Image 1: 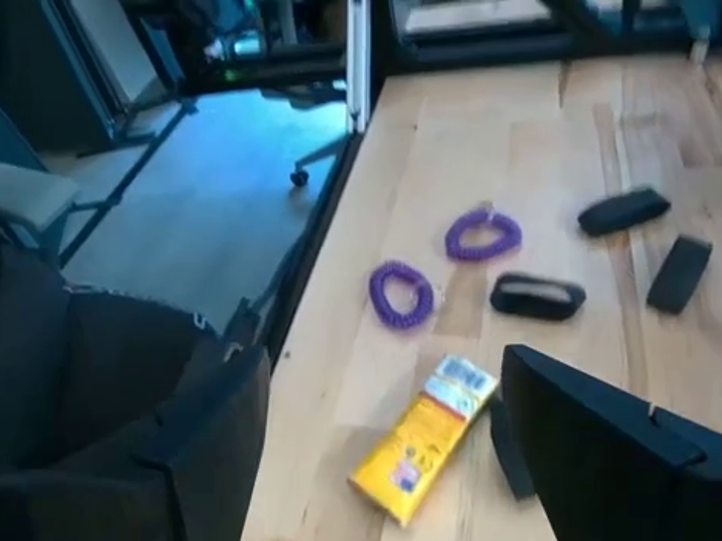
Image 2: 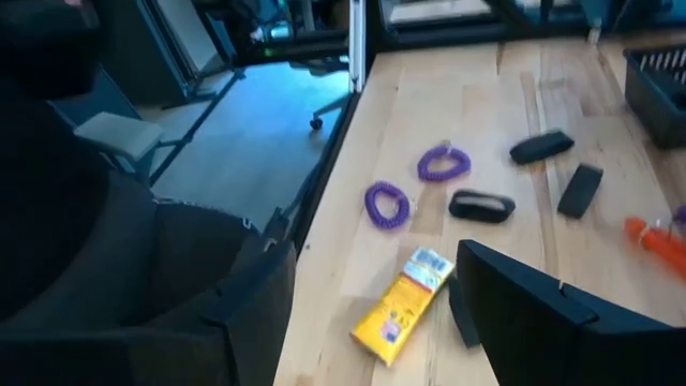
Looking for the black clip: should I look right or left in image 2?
right
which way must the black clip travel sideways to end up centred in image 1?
left
